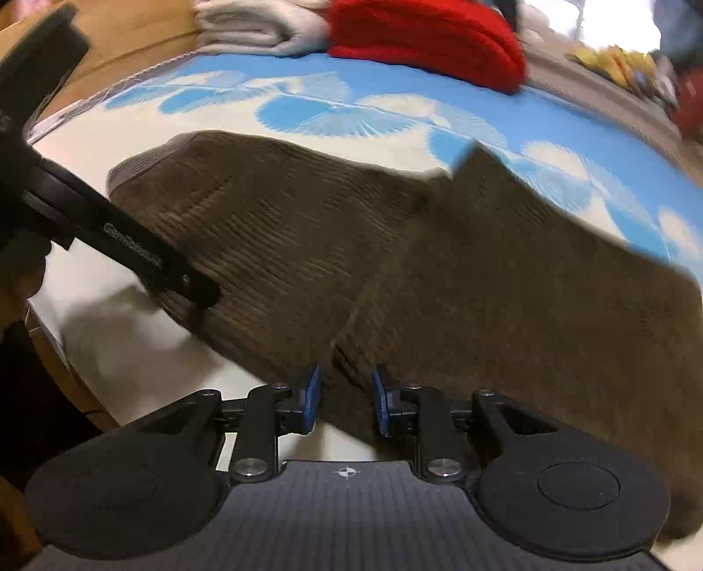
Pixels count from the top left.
camera depth of the red blanket at column 421, row 39: 67 cm
the point at column 140, row 88 depth estimate: 68 cm
distance from the red blanket at column 421, row 39 to the point at column 548, row 400: 91 cm
the point at column 458, row 448 depth from viewpoint: 6 cm
the point at column 304, row 298 vs the point at column 581, row 514 nearer camera: The point at column 581, row 514
the point at column 272, row 156 ↔ the point at column 458, row 448 distance: 32 cm
range to the point at column 548, row 400: 17 cm
measured depth of the point at column 439, row 195: 25 cm
